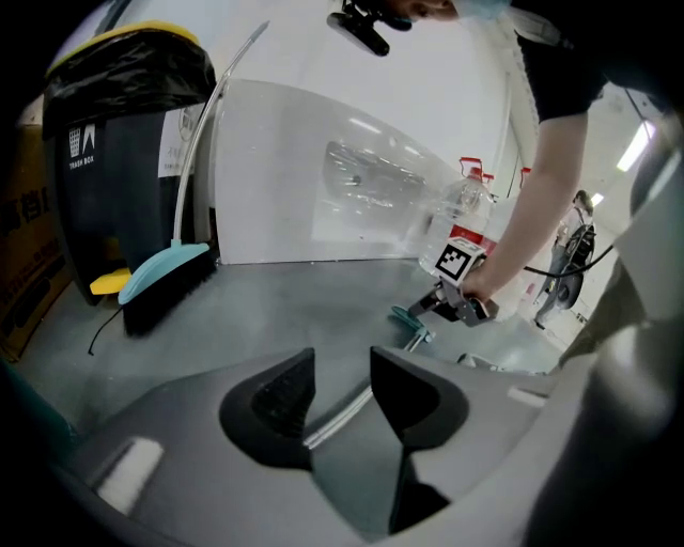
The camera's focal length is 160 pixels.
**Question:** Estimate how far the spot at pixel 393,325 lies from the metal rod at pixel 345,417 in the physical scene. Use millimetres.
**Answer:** I get 235mm.

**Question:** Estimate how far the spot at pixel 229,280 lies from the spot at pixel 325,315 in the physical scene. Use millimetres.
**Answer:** I get 269mm.

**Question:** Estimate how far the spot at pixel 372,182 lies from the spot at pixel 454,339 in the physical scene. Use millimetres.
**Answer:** I get 539mm.

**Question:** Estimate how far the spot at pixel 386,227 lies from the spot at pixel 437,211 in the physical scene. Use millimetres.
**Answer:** I get 292mm.

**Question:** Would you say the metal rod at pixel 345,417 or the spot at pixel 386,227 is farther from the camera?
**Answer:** The spot at pixel 386,227 lies farther out.

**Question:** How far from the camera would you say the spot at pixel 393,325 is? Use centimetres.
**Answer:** The camera is 37.2cm from the spot at pixel 393,325.

